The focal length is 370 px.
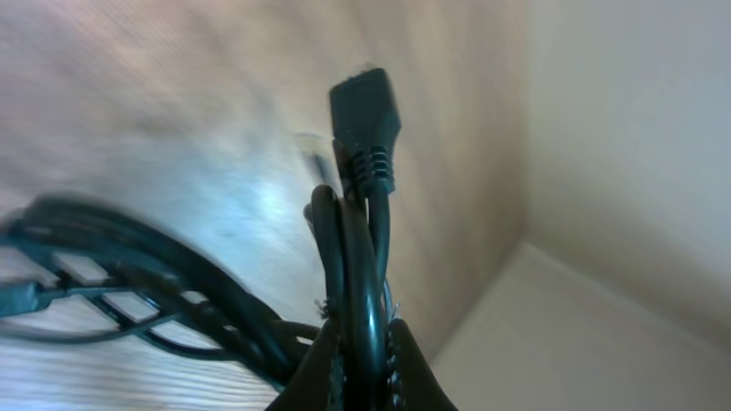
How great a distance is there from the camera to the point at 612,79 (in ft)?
1.508

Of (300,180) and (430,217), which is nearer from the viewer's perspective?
(300,180)

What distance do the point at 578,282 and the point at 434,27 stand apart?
83.6cm

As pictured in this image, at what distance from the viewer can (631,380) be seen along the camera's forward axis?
79.9cm

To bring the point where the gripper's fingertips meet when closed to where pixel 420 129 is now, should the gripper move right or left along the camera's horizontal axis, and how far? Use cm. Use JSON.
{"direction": "right", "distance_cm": 6.2}

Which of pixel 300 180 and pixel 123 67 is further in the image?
pixel 300 180

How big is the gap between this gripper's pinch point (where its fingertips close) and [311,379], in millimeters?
34

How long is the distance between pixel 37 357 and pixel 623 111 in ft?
2.127

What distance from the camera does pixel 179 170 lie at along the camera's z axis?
0.812ft

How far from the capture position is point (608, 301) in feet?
2.922

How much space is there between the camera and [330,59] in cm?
28.8

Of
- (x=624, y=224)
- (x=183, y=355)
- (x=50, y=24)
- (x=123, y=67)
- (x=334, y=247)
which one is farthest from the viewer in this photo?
(x=624, y=224)

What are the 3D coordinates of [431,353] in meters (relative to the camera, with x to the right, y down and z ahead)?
(0.149, 0.336, 0.847)

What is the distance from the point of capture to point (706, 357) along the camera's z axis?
30.57 inches

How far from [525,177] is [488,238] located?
13.9 cm

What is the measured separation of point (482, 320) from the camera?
37.75 inches

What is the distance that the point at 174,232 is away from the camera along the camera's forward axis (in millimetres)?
266

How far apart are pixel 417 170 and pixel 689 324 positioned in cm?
77.0

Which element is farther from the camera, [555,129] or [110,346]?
[555,129]

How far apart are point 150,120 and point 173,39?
0.049 meters

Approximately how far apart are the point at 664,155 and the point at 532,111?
18.8cm

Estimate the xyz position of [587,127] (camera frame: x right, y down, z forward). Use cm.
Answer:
(33.1, -11.9, 55.0)

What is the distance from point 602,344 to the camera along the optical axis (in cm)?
85.0

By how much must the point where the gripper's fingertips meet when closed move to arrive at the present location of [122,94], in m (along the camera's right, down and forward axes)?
(-0.135, -0.097, 0.109)

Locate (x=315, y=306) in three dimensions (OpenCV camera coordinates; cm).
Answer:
(-5.9, 11.7, 43.5)

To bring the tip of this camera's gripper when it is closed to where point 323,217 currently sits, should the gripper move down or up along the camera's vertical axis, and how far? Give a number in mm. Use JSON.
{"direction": "up", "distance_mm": 31}

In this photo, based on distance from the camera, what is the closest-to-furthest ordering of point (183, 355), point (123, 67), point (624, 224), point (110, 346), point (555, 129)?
1. point (123, 67)
2. point (110, 346)
3. point (183, 355)
4. point (555, 129)
5. point (624, 224)
